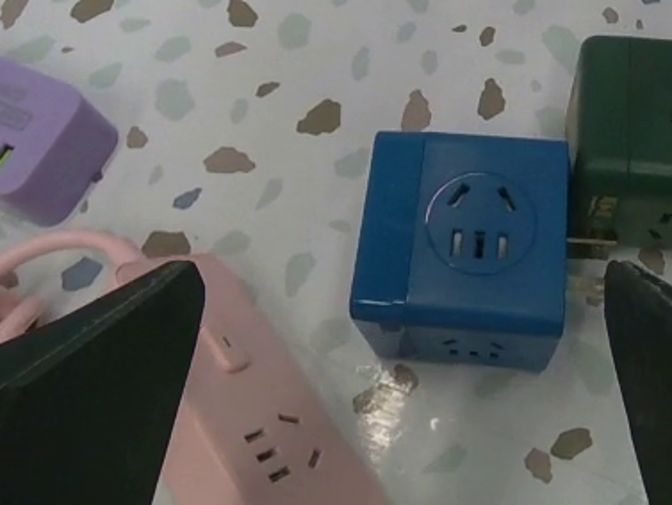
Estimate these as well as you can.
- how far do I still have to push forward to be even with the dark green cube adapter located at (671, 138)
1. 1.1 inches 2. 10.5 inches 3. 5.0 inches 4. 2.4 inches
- 4
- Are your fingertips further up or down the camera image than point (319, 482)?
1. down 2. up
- 2
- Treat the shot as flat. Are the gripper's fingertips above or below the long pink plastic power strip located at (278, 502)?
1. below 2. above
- 2
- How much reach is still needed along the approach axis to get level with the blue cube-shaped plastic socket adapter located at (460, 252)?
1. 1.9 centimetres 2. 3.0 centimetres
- 2
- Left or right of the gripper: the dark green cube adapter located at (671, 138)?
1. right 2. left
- 1
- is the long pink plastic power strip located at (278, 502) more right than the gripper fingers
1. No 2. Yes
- 1
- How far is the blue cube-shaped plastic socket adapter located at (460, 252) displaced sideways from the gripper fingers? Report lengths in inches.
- Right by 0.6 inches
